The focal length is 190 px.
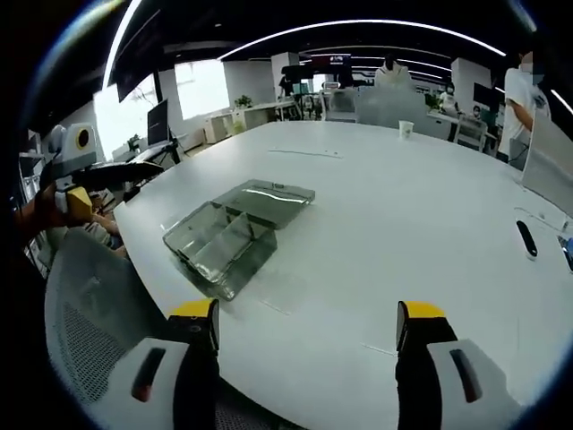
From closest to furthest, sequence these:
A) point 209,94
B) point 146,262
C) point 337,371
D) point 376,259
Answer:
point 337,371 < point 376,259 < point 146,262 < point 209,94

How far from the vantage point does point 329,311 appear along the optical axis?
19.5 centimetres

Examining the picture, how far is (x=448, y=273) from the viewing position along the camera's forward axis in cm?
20.1

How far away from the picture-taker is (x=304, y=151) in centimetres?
61.7

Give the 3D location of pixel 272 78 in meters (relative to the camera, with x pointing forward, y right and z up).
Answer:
(5.197, -1.023, 4.880)

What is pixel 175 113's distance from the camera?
133.05 inches

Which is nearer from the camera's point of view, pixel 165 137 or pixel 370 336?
pixel 370 336

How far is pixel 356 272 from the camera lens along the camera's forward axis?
23.2 centimetres

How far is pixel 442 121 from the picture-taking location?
68.45 inches

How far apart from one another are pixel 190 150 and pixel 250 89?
2695mm

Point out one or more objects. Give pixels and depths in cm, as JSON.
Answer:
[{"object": "white counter", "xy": [385, 206], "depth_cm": 33.9}]

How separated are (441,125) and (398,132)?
5.937ft

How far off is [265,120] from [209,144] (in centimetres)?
164.8

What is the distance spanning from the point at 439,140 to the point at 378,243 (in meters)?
0.934

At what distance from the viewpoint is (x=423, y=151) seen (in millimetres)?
588

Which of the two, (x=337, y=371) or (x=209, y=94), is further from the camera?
(x=209, y=94)

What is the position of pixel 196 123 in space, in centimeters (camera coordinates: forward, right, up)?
(394.4, -277.5, 251.1)

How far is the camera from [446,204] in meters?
0.324
